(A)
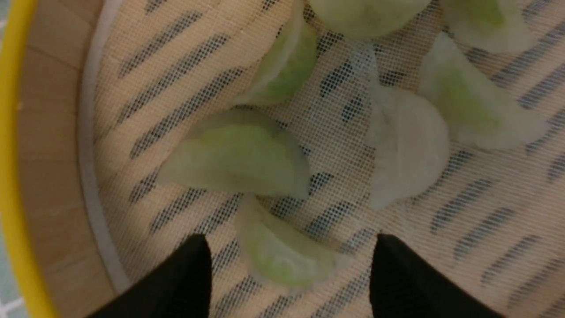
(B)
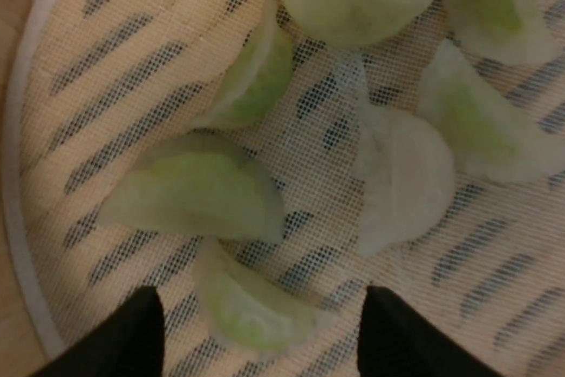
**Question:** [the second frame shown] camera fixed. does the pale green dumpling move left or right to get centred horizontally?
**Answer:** Left

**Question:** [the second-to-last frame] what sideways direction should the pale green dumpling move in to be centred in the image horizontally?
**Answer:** Left

